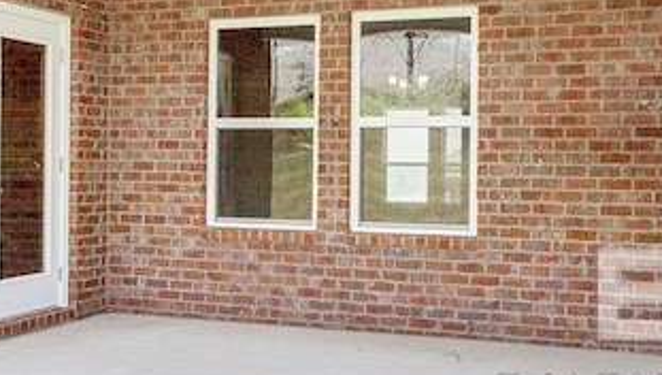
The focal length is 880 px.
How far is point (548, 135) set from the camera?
19.5 ft

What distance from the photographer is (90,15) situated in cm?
695

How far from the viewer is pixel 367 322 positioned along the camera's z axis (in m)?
6.47

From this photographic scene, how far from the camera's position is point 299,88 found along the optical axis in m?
6.71

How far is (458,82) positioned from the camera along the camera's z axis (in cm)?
622

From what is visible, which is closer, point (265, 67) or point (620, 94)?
point (620, 94)

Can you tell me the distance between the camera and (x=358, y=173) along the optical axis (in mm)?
6545

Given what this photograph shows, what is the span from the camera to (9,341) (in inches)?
240

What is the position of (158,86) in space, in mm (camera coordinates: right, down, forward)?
(-1384, -816, 7033)

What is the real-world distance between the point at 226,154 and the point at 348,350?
1967mm

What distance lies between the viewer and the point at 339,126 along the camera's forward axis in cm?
651

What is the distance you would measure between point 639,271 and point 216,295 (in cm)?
314

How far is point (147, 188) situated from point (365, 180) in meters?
1.82

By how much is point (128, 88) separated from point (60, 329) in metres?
1.97

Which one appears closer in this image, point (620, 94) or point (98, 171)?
point (620, 94)

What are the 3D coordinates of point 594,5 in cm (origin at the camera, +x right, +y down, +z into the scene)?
(177, -122, 580)

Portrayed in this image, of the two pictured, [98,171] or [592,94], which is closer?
[592,94]

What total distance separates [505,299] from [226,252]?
217 centimetres

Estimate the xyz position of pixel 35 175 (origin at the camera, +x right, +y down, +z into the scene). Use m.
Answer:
(-2.20, -0.09, 6.57)

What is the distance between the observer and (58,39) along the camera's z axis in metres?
6.71

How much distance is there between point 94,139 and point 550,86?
3.58 meters
